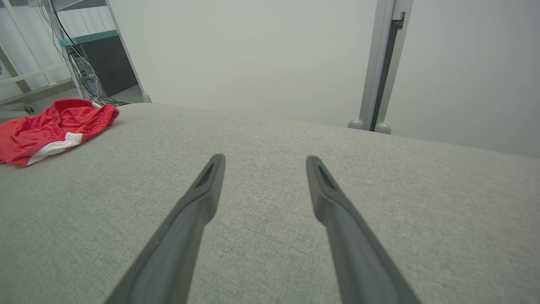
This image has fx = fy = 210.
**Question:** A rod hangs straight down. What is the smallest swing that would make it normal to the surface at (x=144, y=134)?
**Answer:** 0 degrees

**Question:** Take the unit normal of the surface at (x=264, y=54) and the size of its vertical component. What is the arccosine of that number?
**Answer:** 88 degrees

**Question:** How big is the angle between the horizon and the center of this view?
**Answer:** 33 degrees

